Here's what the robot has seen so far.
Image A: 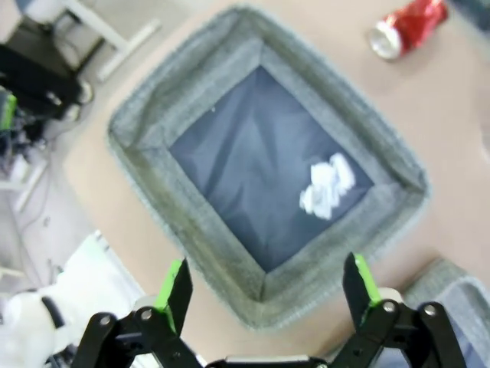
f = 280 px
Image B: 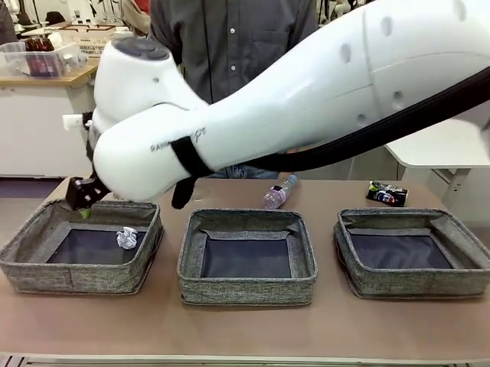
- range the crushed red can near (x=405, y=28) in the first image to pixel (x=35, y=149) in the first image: 210.4 centimeters
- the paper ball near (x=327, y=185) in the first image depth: 30.4 centimeters
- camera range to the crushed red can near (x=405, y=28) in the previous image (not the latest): 25.8 centimeters
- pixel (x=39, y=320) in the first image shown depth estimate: 30.7 centimeters
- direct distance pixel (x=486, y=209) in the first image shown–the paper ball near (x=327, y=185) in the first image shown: 22.6 centimeters
